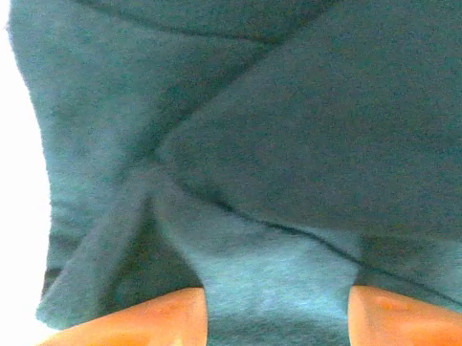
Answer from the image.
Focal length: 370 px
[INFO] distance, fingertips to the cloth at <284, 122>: 4.7 centimeters
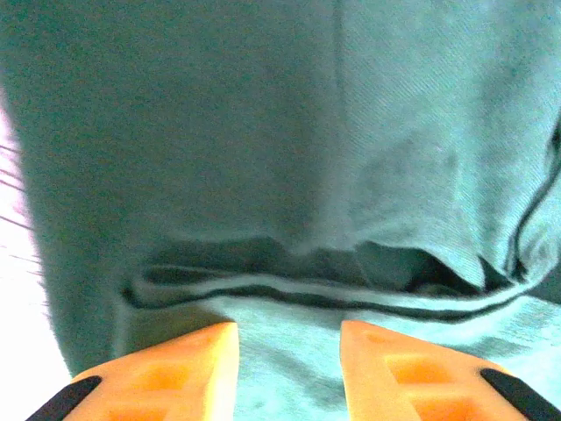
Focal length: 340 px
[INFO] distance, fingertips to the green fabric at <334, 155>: 5.0 centimeters
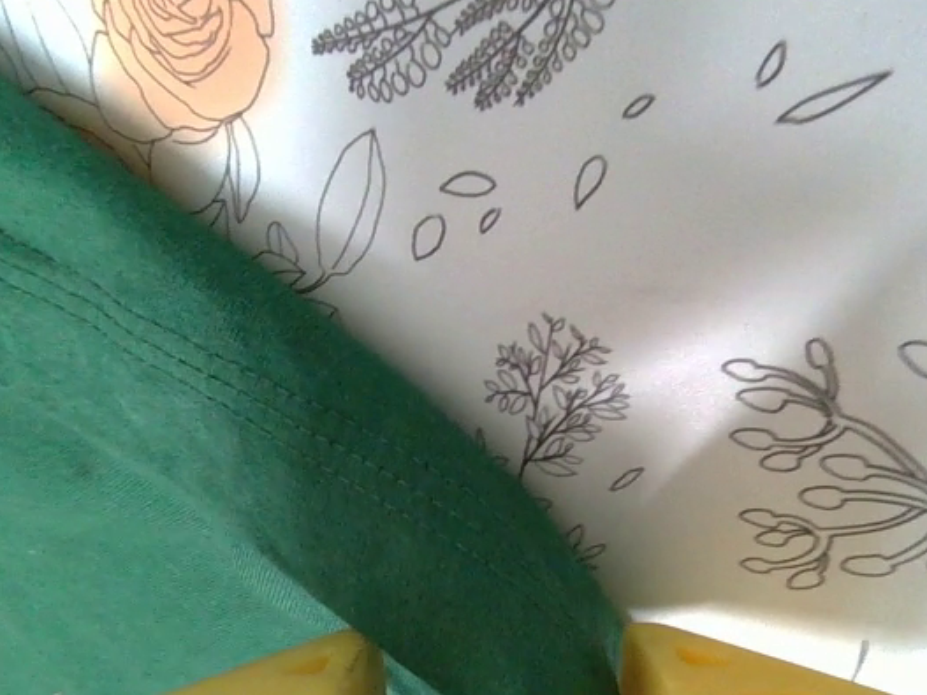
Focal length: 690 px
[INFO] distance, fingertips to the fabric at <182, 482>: 5.2 centimeters
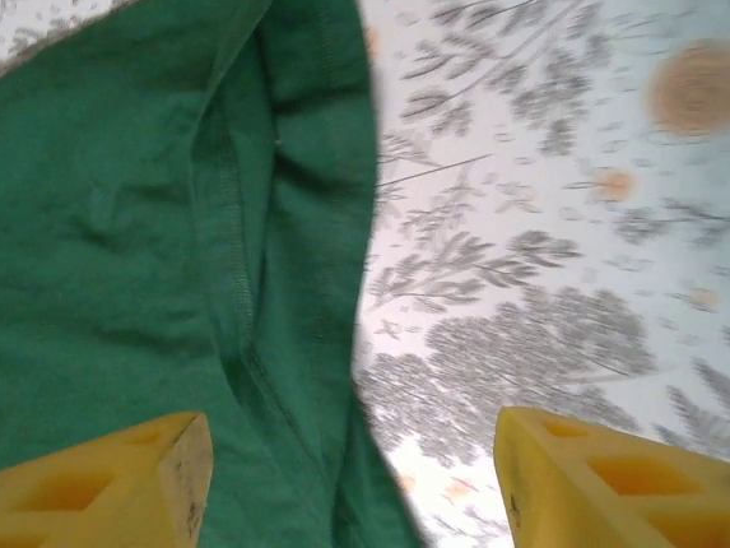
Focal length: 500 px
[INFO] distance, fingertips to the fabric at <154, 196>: 24.8 centimeters
